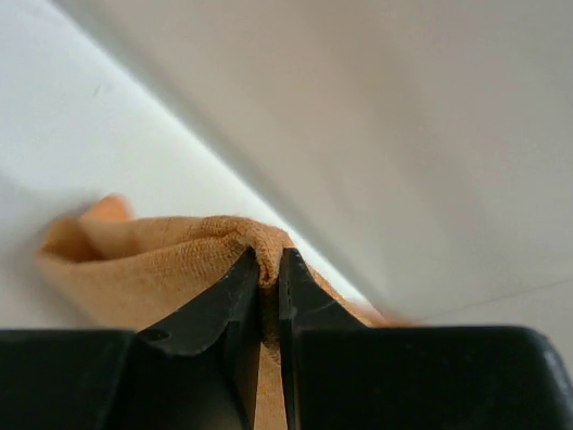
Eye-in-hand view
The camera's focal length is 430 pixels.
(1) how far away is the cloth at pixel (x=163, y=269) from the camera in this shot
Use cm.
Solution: approx. 18.1 cm
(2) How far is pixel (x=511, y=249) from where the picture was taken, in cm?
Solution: approx. 79.5 cm
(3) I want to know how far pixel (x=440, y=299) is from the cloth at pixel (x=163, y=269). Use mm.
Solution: approx. 869 mm
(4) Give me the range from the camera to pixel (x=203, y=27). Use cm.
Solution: approx. 51.7 cm
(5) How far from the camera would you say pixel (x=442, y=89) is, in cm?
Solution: approx. 55.7 cm
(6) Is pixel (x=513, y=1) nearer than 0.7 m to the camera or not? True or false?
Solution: true
